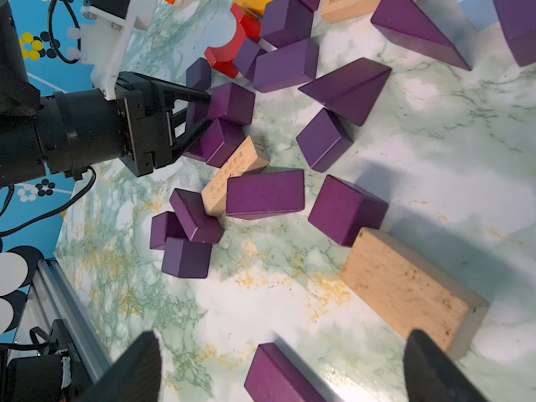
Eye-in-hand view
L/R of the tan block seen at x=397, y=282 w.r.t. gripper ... Right.
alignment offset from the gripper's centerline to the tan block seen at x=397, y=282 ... Right 57 millimetres / down 36 millimetres.
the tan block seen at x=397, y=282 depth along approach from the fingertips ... 58 millimetres.
